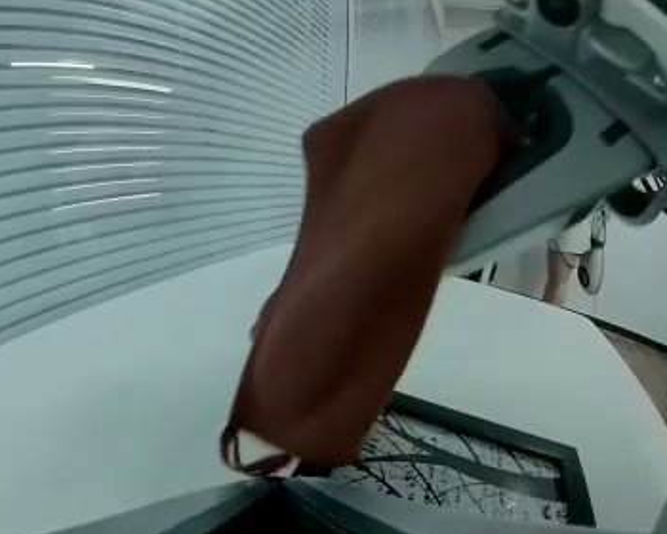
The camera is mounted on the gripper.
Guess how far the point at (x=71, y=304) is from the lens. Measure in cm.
26.0 cm
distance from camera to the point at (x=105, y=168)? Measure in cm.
29.2 cm
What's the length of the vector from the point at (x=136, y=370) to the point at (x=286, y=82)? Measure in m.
0.625 m
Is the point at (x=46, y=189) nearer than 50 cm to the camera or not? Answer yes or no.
yes
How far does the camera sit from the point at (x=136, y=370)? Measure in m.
0.171 m
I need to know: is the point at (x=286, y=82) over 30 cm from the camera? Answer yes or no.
yes
